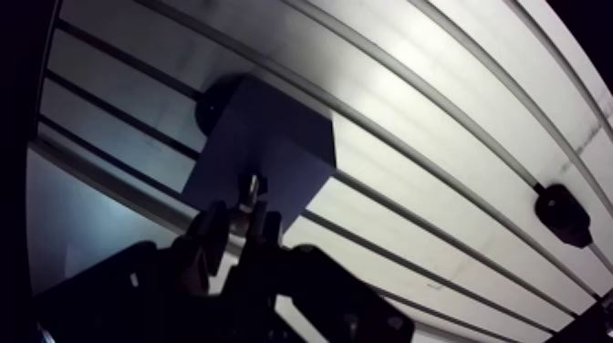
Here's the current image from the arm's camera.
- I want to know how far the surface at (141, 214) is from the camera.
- 31.1 centimeters.
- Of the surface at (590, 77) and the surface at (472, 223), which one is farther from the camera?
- The surface at (472, 223).
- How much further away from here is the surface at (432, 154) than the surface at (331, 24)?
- 4.5 centimeters.
